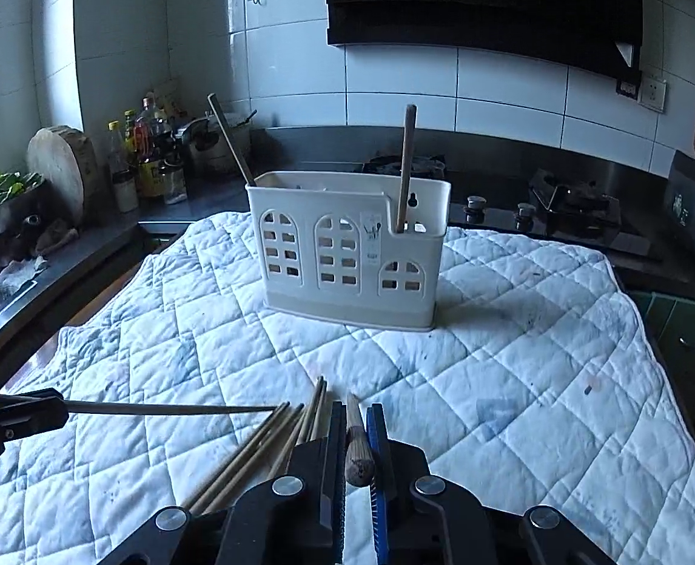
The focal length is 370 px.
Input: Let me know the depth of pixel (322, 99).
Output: 107 cm
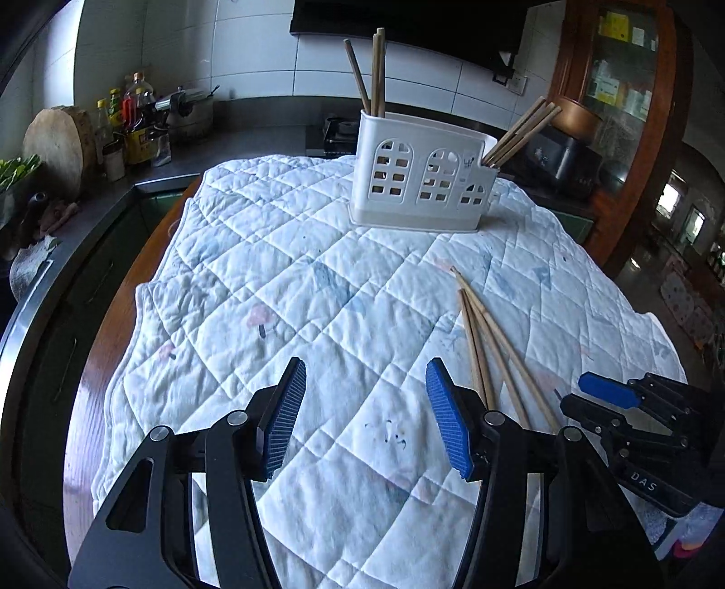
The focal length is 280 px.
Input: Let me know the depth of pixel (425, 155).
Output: 29 cm
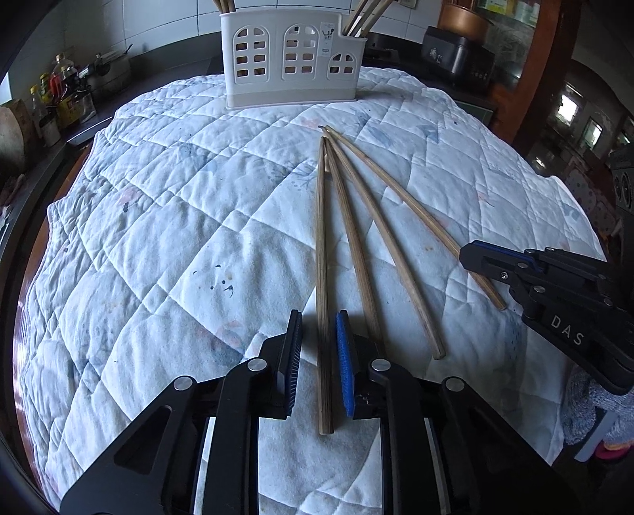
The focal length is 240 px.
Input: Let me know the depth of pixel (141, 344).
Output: 11 cm
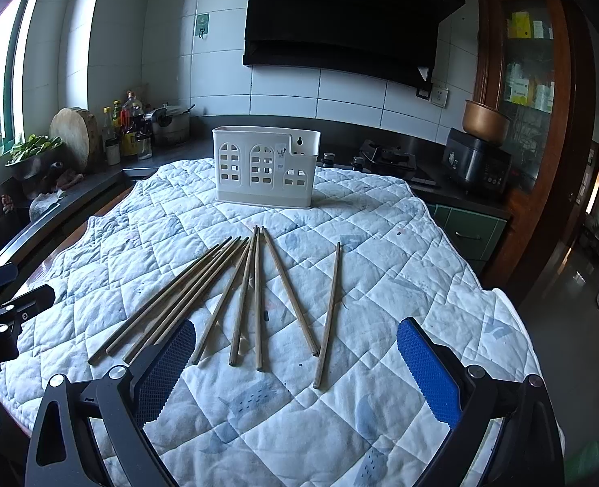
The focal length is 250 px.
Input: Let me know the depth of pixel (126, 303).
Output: 24 cm
